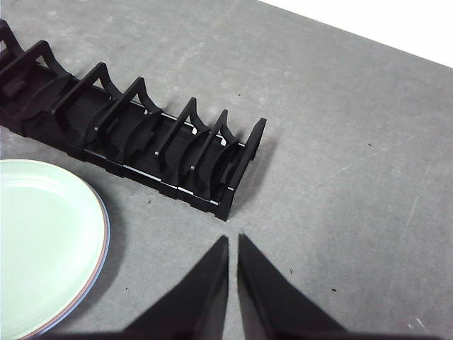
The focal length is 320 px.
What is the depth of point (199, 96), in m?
0.510
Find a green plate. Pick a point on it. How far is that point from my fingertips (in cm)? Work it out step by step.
Where the fingertips would meet: pixel (234, 245), depth ≈ 12.3 cm
Green plate: pixel (55, 229), depth ≈ 36.2 cm
Forward = object depth - fingertip depth = 36.2 - 12.3 = 23.9 cm
Right of the fingertips ≈ -20.0 cm
Down from the fingertips ≈ 3.9 cm
Total distance = sqrt(forward^2 + right^2 + down^2) = sqrt(23.9^2 + (-20.0)^2 + 3.9^2) = 31.4 cm
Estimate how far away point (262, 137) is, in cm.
48.1
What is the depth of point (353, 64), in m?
0.603
